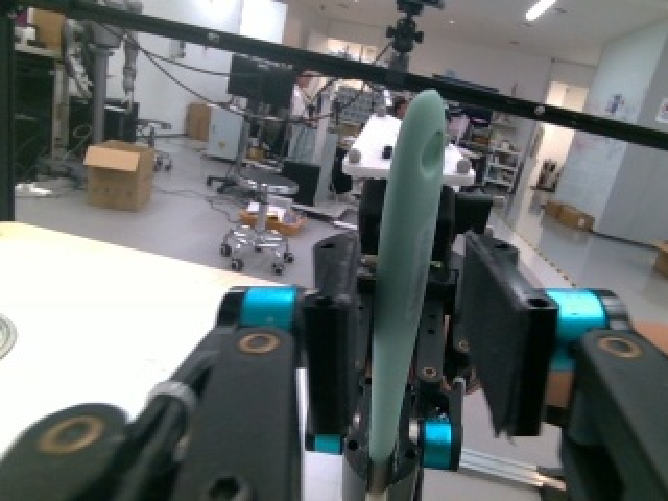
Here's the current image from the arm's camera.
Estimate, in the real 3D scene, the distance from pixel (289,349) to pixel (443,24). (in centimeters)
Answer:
Around 503.0 centimeters.
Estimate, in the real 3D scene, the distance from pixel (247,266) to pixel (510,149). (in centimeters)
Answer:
Around 323.5 centimeters.
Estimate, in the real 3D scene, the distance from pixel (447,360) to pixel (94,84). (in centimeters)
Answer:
Around 366.4 centimeters.
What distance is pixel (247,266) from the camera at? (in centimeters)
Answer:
Looks like 234.6 centimeters.
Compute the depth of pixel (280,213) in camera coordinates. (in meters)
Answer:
About 2.922 meters.
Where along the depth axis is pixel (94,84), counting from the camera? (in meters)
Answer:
Somewhere near 3.215 meters.
